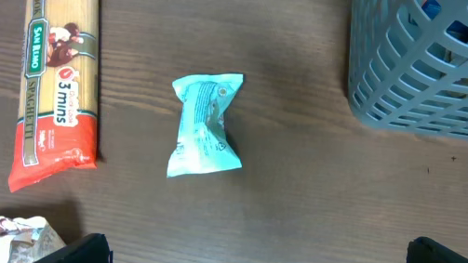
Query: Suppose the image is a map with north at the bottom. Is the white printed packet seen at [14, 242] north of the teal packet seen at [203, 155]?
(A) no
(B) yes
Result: B
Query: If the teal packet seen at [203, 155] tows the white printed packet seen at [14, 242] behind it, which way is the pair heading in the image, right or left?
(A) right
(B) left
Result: A
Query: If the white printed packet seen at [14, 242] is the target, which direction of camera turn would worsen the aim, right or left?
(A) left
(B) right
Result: B
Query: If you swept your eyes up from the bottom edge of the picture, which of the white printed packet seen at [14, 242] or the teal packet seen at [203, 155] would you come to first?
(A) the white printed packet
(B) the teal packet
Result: A
